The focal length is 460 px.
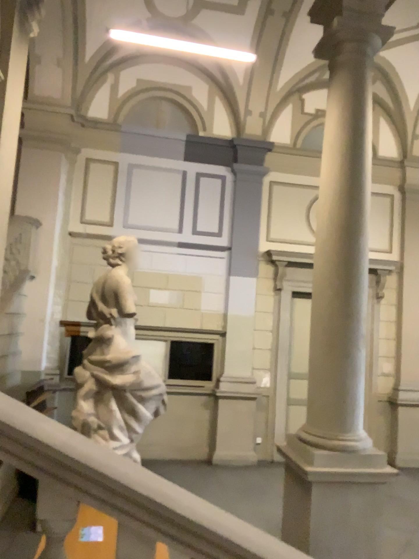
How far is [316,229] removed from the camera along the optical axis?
15.4 feet

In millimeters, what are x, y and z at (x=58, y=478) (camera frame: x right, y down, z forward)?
(-495, 654, 1500)

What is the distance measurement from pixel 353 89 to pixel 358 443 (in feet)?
11.3

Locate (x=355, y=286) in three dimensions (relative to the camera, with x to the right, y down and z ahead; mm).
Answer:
(1387, 78, 4383)

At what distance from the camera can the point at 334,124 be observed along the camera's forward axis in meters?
4.68

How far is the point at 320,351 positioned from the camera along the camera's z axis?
444 cm

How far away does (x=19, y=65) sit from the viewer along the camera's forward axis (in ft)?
13.5

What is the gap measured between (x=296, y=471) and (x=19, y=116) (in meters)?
4.31

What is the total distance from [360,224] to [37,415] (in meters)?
3.64

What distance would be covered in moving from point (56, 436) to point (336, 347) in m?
3.36

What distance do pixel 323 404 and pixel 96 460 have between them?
10.8ft

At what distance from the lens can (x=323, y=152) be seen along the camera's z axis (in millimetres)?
4750

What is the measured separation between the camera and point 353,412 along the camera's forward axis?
4359mm

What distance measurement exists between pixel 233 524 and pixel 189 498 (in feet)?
0.60

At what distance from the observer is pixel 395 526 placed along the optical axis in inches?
164

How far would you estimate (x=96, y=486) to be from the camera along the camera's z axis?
1490 millimetres

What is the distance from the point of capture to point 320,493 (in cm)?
415

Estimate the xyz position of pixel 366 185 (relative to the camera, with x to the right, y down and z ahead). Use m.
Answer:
(1.55, -0.92, 4.57)
